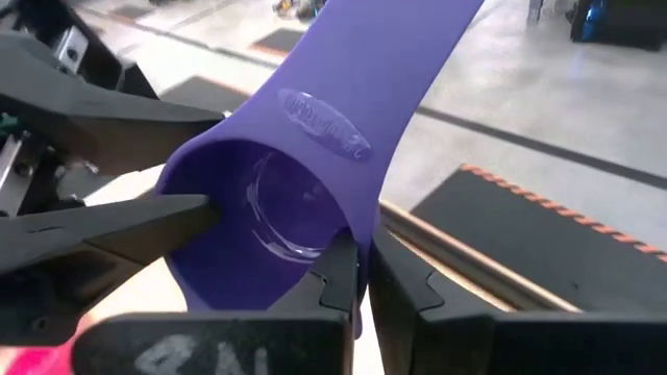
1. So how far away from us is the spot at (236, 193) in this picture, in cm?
Roughly 13.9 centimetres.
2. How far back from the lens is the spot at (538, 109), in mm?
Roughly 1789 millimetres.
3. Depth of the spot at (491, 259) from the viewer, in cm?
Roughly 36.2 centimetres.
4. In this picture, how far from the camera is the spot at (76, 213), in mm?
Roughly 117 millimetres.
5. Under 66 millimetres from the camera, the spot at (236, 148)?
No.
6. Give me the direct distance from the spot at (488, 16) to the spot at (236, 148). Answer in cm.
Roughly 323.2 centimetres.
